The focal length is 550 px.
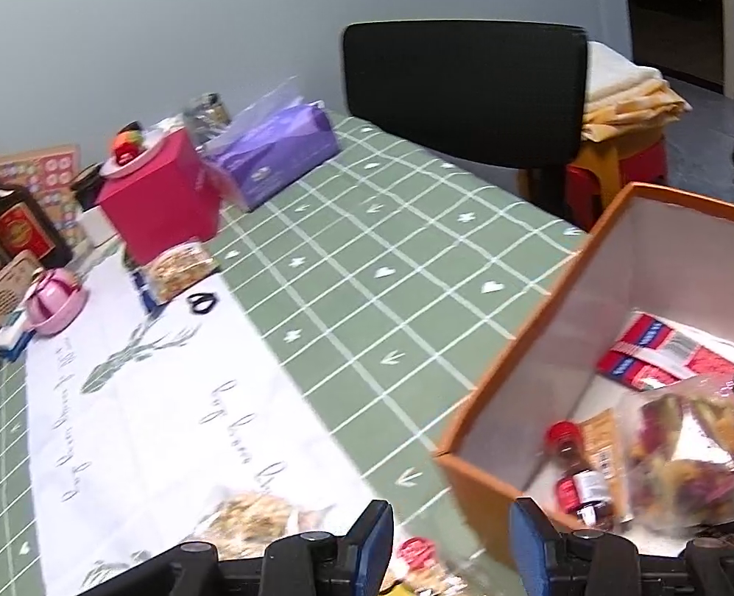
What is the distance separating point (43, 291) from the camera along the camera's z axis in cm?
64.3

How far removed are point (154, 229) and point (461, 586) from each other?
55.1 cm

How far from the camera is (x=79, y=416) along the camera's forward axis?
522mm

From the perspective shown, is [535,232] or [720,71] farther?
[720,71]

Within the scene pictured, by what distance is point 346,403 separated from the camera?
1.337 feet

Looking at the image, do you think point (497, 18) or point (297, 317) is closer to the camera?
point (297, 317)

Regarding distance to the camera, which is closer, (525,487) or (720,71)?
(525,487)

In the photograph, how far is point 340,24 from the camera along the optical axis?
36.46 inches

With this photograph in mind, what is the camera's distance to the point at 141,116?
2.740 ft

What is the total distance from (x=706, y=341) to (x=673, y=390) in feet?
0.37

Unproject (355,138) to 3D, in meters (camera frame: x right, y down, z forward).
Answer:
(-0.021, -0.221, 0.741)

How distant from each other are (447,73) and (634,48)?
2404mm

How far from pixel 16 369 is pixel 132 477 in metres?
0.37

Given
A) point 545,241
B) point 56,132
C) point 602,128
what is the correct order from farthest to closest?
point 602,128, point 56,132, point 545,241

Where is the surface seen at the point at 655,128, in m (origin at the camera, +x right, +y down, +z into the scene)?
(0.521, -0.338, 0.895)

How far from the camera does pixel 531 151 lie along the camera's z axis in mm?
625

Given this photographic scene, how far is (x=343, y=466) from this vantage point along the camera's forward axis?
367 millimetres

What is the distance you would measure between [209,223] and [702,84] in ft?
7.79

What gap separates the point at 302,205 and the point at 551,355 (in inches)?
17.18

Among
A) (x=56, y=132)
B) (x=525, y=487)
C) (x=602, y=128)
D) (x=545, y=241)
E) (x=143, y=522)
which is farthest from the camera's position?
(x=602, y=128)

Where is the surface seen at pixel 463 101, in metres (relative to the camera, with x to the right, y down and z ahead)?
(0.116, -0.257, 0.673)

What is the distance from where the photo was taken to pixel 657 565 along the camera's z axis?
83 millimetres

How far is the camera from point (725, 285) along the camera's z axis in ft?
0.98
